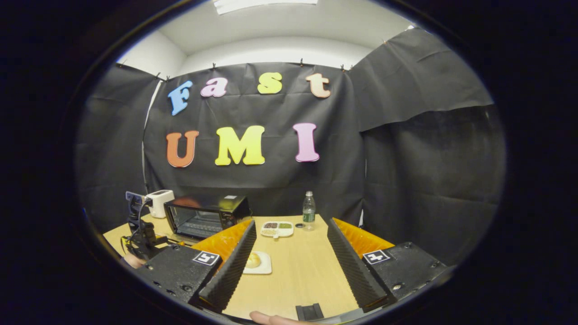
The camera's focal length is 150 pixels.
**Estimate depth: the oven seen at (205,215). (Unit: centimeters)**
63.6 centimeters

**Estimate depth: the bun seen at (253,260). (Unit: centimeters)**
36.6 centimeters

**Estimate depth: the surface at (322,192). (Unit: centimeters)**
96.3 centimeters

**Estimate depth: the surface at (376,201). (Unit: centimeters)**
79.3 centimeters

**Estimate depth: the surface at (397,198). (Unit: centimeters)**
61.9 centimeters

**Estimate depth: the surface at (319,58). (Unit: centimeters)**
102.2 centimeters

